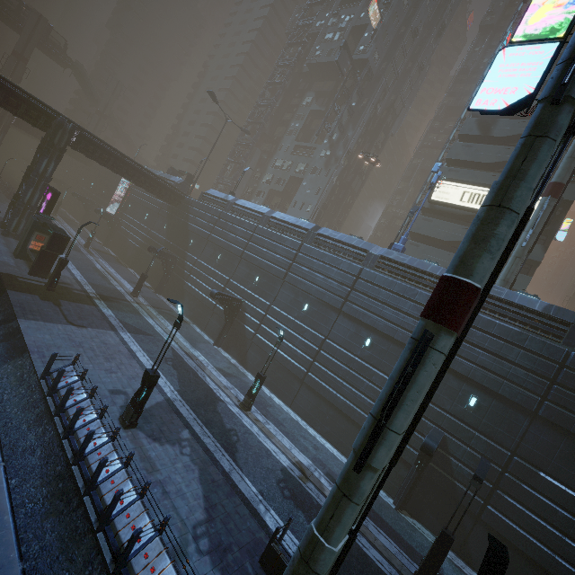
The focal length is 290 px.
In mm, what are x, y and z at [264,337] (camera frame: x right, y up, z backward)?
(-1942, -4228, -24375)

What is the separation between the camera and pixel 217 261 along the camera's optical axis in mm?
30312

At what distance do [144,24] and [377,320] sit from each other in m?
98.1

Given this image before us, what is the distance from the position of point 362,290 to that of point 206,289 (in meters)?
16.5

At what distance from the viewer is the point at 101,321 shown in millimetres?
19859

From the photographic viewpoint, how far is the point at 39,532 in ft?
25.9

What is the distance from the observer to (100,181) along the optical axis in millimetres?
53000

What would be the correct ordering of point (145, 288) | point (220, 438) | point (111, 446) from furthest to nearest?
point (145, 288) > point (220, 438) > point (111, 446)

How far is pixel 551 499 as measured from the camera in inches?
529

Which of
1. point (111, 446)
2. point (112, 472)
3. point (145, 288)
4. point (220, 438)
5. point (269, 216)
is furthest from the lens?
point (145, 288)

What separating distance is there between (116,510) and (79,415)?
3.49m

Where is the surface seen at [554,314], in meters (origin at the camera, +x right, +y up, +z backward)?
(14.40, -1.43, -15.48)

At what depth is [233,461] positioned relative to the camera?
13094 millimetres

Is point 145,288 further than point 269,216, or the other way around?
point 145,288

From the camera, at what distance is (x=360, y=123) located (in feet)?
141

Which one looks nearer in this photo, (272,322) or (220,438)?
(220,438)

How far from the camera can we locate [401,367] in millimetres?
6516

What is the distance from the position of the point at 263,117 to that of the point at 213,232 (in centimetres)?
3084

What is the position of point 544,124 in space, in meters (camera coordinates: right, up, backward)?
(5.61, 3.56, -6.27)

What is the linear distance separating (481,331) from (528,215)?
39.5 ft

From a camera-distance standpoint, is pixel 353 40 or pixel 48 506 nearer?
pixel 48 506

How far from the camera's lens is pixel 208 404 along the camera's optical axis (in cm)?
1656

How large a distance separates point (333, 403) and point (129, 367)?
1308 centimetres
